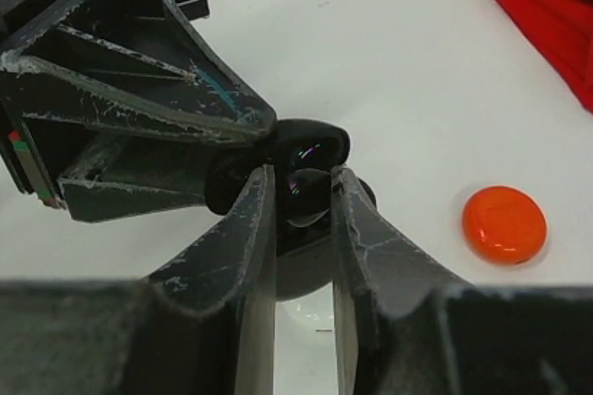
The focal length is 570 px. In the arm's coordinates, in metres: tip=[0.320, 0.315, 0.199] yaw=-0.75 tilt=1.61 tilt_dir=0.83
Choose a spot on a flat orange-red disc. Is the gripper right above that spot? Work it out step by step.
Flat orange-red disc: pixel (504, 223)
Spot straight below the gripper: (306, 387)
Error right in the image ≈ 0.114 m
Error up in the image ≈ 0.084 m
Image right, in the arm's axes = (cos(yaw), sin(yaw)) = (cos(-0.75), sin(-0.75)) = (0.732, -0.682)
Image up, in the arm's axes = (-sin(yaw), cos(yaw)) = (0.682, 0.732)
Move = error right × image right + error up × image up = 0.114 × (0.732, -0.682) + 0.084 × (0.682, 0.732) = (0.141, -0.016) m
New position = tip + move = (0.320, 0.315) + (0.141, -0.016) = (0.461, 0.299) m
Length of the move = √(0.141² + (-0.016)²) = 0.142 m
Lined up (within 0.02 m)? 0.142 ≥ 0.02, so no
